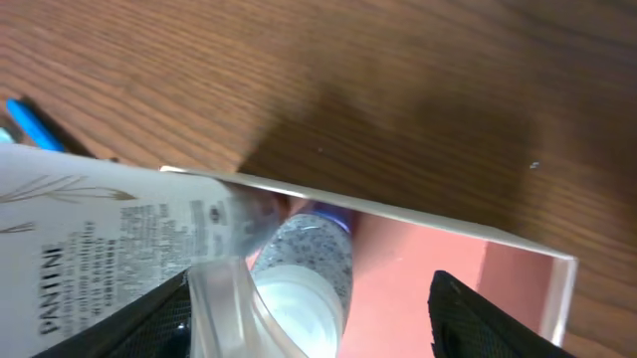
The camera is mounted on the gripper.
gripper lateral delta to the bottle at (306, 253) (cm; count right as positive): -0.4
